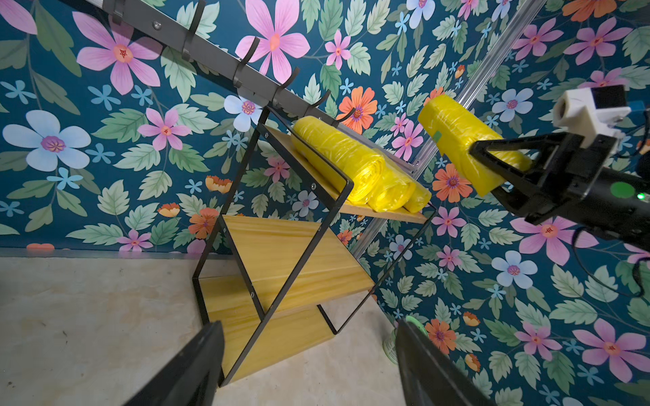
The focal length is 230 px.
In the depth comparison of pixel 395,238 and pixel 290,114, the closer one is pixel 290,114.
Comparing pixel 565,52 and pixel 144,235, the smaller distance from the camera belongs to pixel 144,235.
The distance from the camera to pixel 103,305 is 36.8 centimetres.
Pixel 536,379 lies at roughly 54.4 centimetres from the camera.
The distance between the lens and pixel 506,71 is 67.3 centimetres.
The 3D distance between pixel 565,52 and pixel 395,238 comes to 64.8 centimetres.
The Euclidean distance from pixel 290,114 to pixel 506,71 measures 67.6 centimetres.
